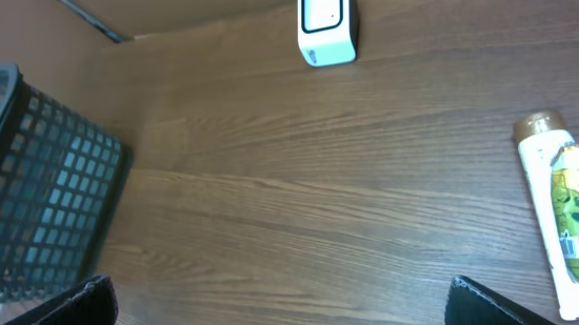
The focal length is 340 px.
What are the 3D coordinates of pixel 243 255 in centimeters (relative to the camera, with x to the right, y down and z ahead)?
(-7.5, 15.1, 55.2)

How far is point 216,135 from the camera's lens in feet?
2.20

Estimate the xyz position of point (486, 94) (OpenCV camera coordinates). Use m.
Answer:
(0.263, -0.091, 0.463)

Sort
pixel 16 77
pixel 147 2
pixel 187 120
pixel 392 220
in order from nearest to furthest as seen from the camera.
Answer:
pixel 392 220 < pixel 16 77 < pixel 187 120 < pixel 147 2

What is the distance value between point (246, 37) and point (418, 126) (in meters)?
0.42

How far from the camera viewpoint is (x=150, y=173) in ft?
2.38

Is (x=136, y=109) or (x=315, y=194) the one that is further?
(x=136, y=109)

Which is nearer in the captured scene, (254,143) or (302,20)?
(302,20)

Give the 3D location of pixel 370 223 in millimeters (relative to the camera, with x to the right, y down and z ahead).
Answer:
(111, 85, 476)

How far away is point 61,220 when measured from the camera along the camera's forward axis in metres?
0.62

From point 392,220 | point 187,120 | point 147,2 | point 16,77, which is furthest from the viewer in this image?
point 147,2

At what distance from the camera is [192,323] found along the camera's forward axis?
21.82 inches

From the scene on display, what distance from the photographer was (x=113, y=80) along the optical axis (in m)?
0.93

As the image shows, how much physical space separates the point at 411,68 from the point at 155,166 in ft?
1.76

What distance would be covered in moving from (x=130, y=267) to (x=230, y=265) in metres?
0.24

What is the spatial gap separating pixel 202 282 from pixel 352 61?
1.482ft

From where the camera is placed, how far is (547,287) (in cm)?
36.6

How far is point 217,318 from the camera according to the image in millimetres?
536

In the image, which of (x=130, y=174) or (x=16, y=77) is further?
(x=130, y=174)

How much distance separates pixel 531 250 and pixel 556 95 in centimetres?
19.4

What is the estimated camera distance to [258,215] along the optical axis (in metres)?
0.56

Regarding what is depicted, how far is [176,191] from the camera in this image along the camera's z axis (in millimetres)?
672

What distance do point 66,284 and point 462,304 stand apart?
76.7cm
